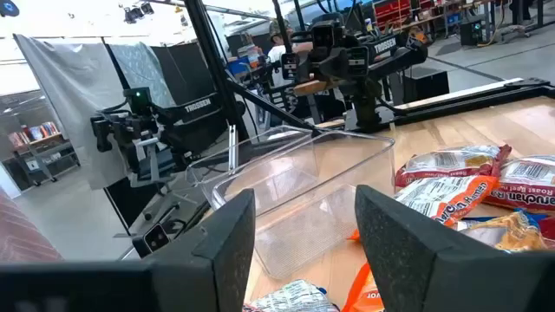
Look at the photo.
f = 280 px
1. Which is nearest the camera out of the spot at pixel x=304, y=241 and the spot at pixel x=527, y=224?
spot at pixel x=527, y=224
2. Depth to the spot at pixel x=399, y=236, please. [cm]
7.4
3. How far is it from the spot at pixel x=503, y=173 over to the spot at pixel x=527, y=224? [cm]
17.0
4. Tell me if the spot at pixel x=371, y=216 is nearer to the camera than 5 cm.
Nope.
5. For the spot at pixel x=428, y=230 and the spot at pixel x=335, y=74, which is farther from the camera?
spot at pixel x=335, y=74
6. How far away does the spot at pixel x=503, y=173 sit from the point where this was shot? [cm]
35.3
